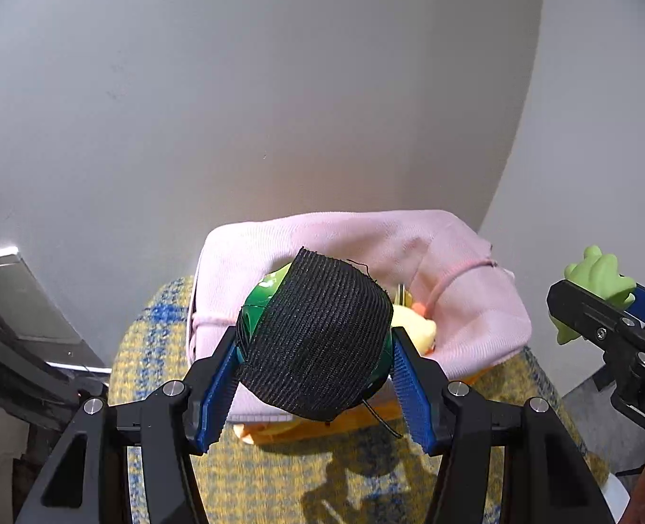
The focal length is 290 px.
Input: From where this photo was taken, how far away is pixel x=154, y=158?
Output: 290 mm
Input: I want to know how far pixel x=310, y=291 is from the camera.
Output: 104 mm
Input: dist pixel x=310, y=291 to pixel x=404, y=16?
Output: 353 mm
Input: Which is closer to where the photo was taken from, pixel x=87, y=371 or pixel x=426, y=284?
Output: Pixel x=426, y=284
